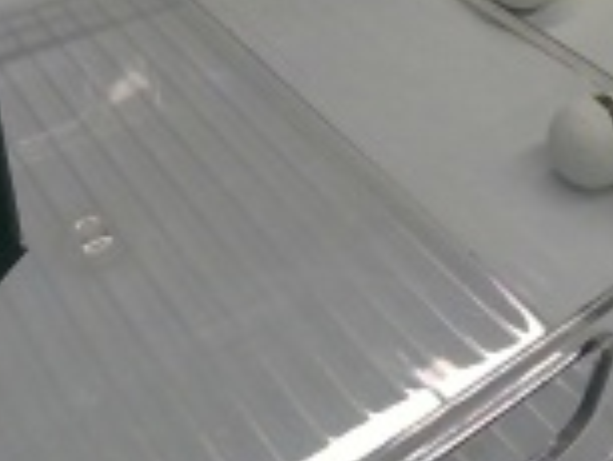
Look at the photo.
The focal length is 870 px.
**How far into the scene is the spot at pixel <106, 182>, counting from the camera? A rough figure will do. Don't use digits.**
Twenty-five centimetres

**What is the distance between the camera and the spot at pixel <506, 386>? A rough figure will do. Don't use digits.**
Twelve centimetres

**Depth of the spot at pixel <406, 30> from the viewer? A rough figure will do. Don't use digits.**
Twenty-one centimetres

